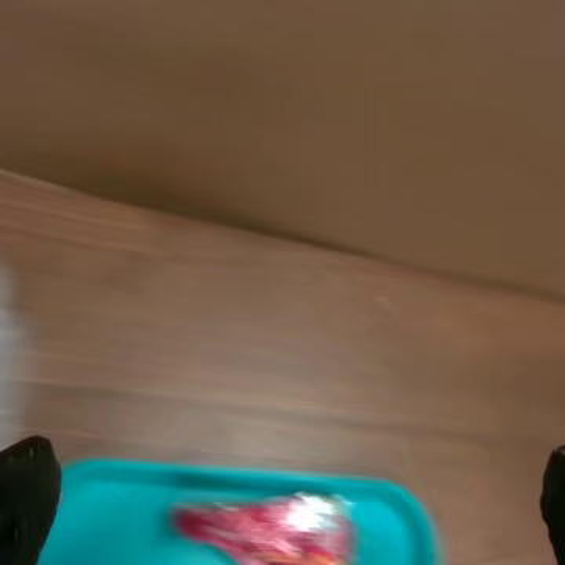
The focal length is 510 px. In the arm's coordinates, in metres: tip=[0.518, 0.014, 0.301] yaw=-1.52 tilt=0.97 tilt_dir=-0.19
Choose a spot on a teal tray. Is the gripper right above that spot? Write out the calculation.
Teal tray: at (121, 495)
Going straight down, the gripper lands at: (151, 522)
Offset right in the picture ≈ -0.023 m
Offset up in the picture ≈ 0.017 m
Picture right, in the arm's axes = (cos(yaw), sin(yaw)) = (cos(-1.52), sin(-1.52)) = (0.051, -0.999)
Picture up, in the arm's axes = (-sin(yaw), cos(yaw)) = (0.999, 0.051)
Move = offset right × picture right + offset up × picture up = -0.023 × (0.051, -0.999) + 0.017 × (0.999, 0.051) = (0.016, 0.024) m
Goal = tip + move = (0.518, 0.014) + (0.016, 0.024) = (0.534, 0.038) m
Length of the move = √(0.016² + 0.024²) = 0.029 m
Lined up (within 0.02 m)? 0.029 ≥ 0.02, so no
